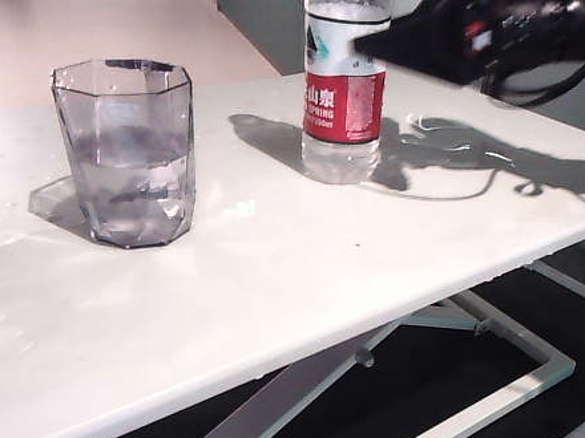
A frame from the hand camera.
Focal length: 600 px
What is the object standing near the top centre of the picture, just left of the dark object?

It is a plastic bottle with a red and white label.

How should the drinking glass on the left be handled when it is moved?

Grip gently and keep upright

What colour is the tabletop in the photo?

White

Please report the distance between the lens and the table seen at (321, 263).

Approx. 40.3 cm.

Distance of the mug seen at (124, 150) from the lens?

Approx. 35.9 cm.

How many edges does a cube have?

A cube has twelve edges.

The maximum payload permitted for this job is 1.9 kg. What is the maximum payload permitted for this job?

1.9 kg

